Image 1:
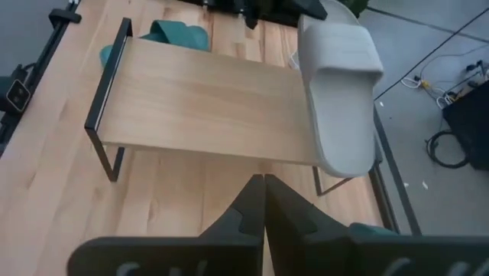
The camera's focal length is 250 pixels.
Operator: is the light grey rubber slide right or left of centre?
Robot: Right.
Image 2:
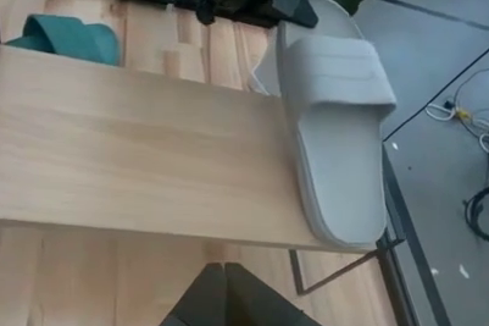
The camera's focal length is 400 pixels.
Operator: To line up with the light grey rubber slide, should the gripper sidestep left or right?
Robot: Right.
